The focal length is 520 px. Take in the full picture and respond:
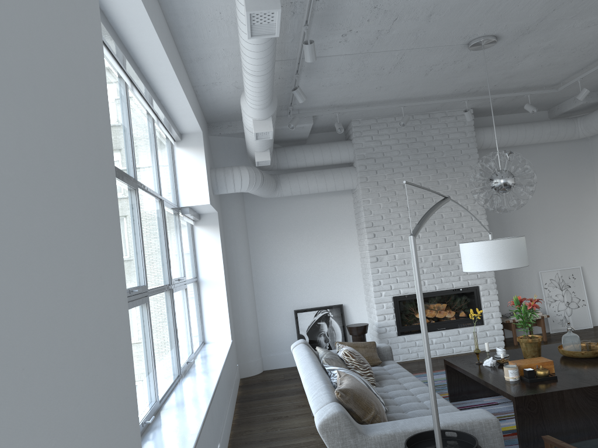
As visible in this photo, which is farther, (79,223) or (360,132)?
(360,132)

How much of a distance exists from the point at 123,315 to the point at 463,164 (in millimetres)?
6019

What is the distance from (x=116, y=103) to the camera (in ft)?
73.6

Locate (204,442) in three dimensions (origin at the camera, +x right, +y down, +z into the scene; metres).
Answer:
(-0.57, 1.32, 3.13)

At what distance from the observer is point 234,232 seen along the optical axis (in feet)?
22.9

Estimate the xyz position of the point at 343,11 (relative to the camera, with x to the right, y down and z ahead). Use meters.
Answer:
(0.32, -1.53, 3.74)

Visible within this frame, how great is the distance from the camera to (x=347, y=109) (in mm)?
6138

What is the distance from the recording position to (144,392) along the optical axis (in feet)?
69.4

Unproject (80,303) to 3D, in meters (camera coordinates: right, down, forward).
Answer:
(-0.56, 0.20, 1.32)

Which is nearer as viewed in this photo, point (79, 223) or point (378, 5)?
point (79, 223)

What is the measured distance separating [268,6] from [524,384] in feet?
10.1

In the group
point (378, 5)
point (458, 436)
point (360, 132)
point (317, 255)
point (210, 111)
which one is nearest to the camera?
point (458, 436)

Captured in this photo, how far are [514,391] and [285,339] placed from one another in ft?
13.1

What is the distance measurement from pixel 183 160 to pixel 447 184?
138 inches

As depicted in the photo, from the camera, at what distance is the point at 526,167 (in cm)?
435

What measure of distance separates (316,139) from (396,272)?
221 centimetres

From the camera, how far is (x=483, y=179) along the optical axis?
4.42m

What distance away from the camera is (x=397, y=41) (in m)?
4.41

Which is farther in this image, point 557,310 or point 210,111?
point 557,310

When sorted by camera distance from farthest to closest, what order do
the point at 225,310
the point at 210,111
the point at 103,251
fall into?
the point at 225,310 > the point at 210,111 > the point at 103,251

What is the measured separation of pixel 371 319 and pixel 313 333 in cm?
82

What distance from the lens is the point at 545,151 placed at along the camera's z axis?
7.64 m

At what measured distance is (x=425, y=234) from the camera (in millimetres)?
6818
